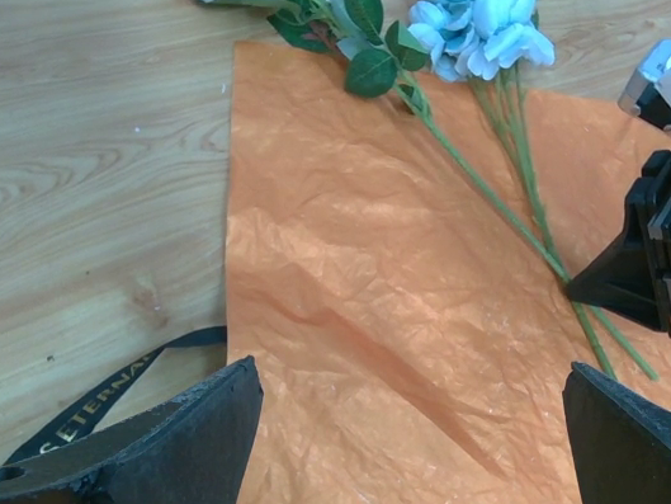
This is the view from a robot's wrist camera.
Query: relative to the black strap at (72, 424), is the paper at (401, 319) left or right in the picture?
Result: right
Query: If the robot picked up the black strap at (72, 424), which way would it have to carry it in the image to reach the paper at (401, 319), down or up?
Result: up
